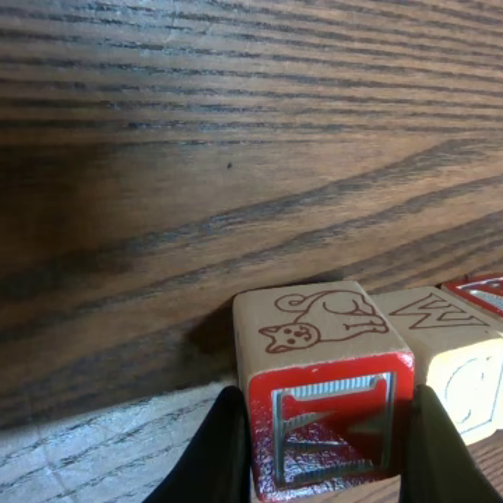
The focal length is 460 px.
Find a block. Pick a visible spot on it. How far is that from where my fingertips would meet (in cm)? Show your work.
Where the fingertips would meet: at (316, 413), depth ≈ 9.5 cm
Block: at (326, 358), depth ≈ 7.8 cm
Forward = object depth - fingertip depth = 7.8 - 9.5 = -1.7 cm
Right of the fingertips ≈ 0.2 cm
Down from the fingertips ≈ -1.6 cm
Total distance = sqrt(forward^2 + right^2 + down^2) = sqrt((-1.7)^2 + 0.2^2 + (-1.6)^2) = 2.3 cm
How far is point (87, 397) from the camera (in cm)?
9.2
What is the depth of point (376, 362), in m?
0.079
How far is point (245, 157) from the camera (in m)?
0.093
